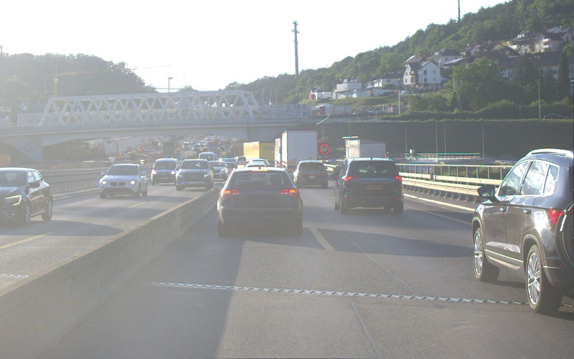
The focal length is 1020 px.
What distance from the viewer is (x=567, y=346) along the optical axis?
8383 mm

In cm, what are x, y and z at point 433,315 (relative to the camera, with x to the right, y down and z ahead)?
(146, 136, 1004)

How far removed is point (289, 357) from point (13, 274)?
7225mm

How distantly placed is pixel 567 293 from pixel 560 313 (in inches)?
12.2

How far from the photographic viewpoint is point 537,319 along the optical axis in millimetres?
9774

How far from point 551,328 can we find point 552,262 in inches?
29.4

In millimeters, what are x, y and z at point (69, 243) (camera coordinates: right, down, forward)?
(-4068, 1260, 19317)

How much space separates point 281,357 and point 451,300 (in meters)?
3.60

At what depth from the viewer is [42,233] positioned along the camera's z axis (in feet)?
72.7

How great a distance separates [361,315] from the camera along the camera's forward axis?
10.3m

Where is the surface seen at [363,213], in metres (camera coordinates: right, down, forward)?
(2.16, 1.03, 28.41)

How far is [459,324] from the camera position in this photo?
951 centimetres

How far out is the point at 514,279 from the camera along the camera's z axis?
1178 cm

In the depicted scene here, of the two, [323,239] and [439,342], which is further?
[323,239]

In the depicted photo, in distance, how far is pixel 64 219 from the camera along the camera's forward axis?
27519mm

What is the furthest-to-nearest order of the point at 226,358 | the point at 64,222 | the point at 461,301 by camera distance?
the point at 64,222, the point at 461,301, the point at 226,358

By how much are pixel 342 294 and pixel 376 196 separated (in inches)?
663

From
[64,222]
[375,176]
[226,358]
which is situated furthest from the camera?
[375,176]

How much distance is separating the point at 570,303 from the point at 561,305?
0.64ft

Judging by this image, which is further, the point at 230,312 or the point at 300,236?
the point at 300,236

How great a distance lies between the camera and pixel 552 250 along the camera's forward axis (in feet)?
31.7

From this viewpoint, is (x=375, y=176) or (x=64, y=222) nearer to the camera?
(x=64, y=222)

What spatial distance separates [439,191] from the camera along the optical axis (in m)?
43.4
